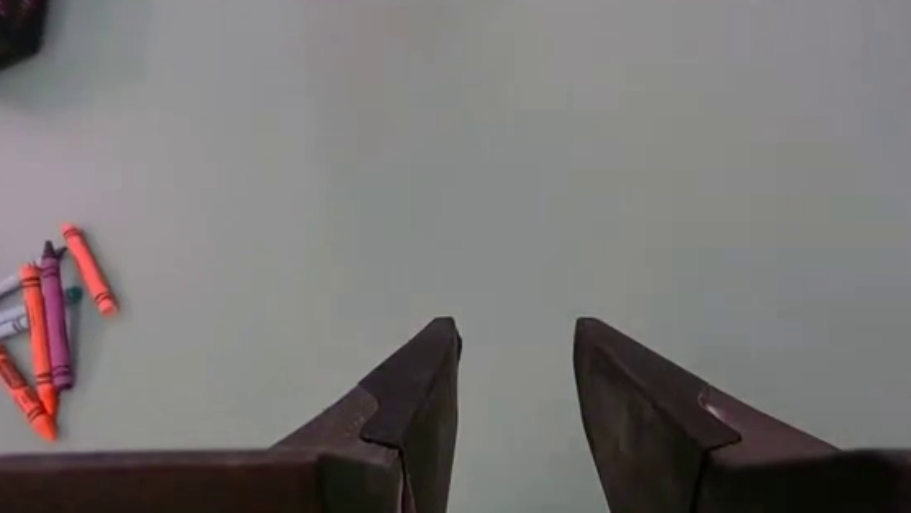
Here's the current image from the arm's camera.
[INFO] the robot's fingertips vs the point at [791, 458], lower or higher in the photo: Higher
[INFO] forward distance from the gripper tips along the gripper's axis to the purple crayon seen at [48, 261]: 211 millimeters
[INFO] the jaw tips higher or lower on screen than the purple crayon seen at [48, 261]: Lower
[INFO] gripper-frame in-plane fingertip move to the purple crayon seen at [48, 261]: Left 274 millimeters / down 63 millimeters
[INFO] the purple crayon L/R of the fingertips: Left
